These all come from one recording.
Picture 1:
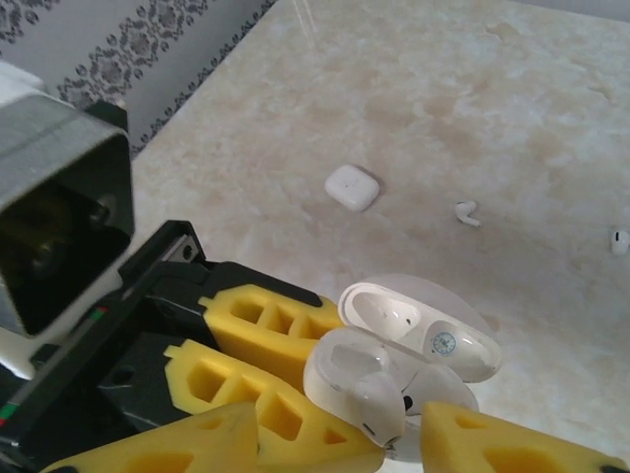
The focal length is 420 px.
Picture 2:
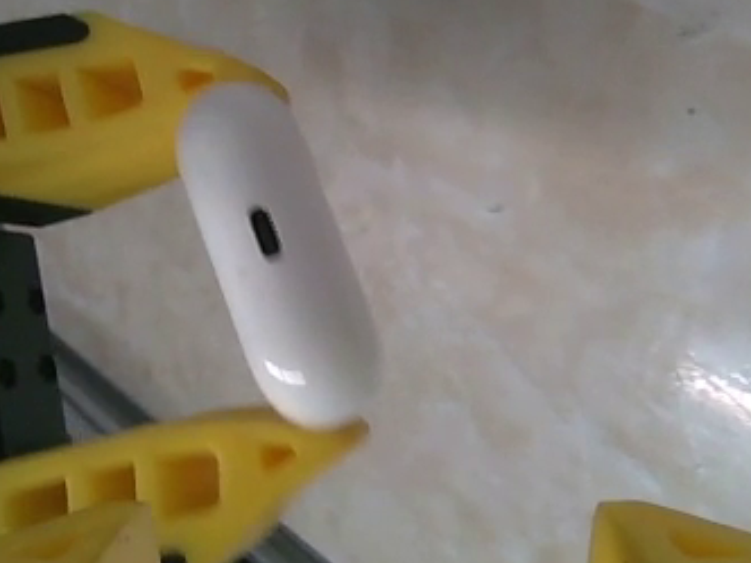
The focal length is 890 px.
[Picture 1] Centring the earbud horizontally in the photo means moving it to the left.
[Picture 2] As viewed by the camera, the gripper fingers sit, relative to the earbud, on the right.
